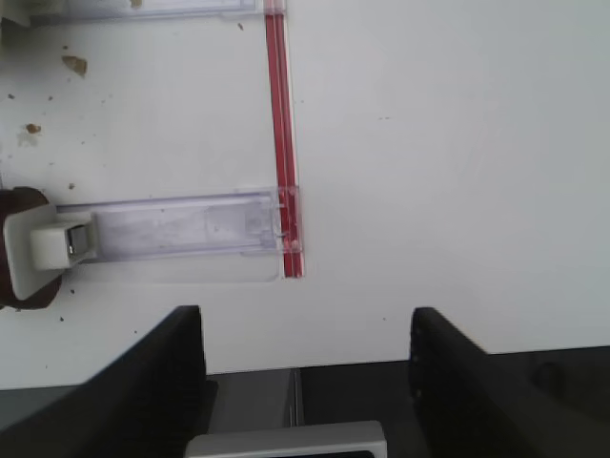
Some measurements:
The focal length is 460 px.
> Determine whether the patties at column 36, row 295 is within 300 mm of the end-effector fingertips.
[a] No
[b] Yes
b
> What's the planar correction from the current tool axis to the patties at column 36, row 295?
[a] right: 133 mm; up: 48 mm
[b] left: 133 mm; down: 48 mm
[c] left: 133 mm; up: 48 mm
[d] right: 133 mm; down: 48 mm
b
